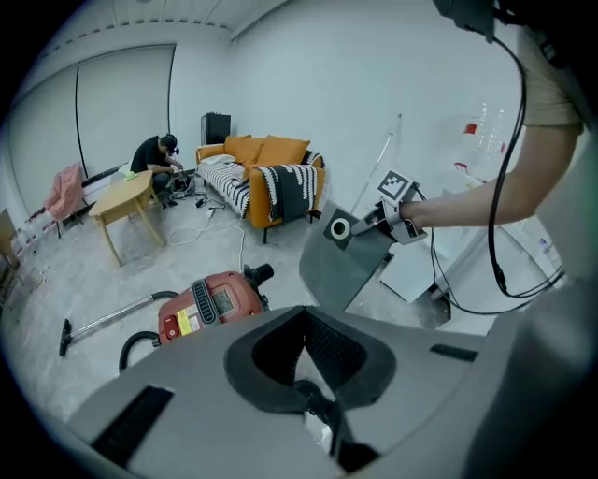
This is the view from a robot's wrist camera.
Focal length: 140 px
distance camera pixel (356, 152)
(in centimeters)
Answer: 97.5 centimeters.
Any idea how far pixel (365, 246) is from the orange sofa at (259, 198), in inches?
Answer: 27.4 inches.
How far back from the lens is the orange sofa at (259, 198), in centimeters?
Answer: 83.0 centimeters.
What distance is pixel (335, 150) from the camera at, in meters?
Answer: 1.078 meters.
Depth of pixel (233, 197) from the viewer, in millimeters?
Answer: 989 millimeters.
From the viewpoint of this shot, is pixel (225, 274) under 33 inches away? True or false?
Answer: True.
